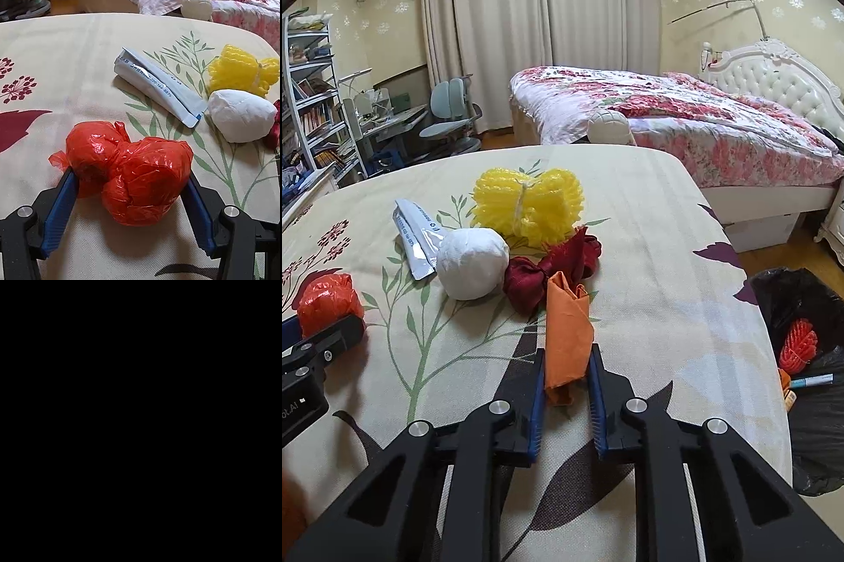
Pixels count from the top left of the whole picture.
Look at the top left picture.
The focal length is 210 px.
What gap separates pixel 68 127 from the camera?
0.524 feet

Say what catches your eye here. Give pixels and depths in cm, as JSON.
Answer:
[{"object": "crumpled red plastic bag", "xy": [129, 170], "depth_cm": 9.4}]

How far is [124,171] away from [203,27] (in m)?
0.320

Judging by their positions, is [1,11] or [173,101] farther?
[1,11]

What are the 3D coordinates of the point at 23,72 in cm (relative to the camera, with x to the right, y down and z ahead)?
(-12.9, -7.2, 19.9)

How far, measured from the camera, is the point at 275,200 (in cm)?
13.6

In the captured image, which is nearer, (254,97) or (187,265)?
(187,265)

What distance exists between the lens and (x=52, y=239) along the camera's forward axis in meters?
0.071

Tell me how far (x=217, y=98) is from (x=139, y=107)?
0.217 feet

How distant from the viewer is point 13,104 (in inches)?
6.60

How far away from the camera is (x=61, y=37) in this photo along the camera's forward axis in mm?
250

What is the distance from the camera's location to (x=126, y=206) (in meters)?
0.094

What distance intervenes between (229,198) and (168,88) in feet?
0.331

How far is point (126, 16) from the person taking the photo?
310 mm

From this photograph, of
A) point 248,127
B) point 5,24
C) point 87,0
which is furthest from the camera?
point 87,0

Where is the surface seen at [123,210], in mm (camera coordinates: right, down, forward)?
(-7, 33, 94)

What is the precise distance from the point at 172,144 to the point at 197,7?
0.536 m

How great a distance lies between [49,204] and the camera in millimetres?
81
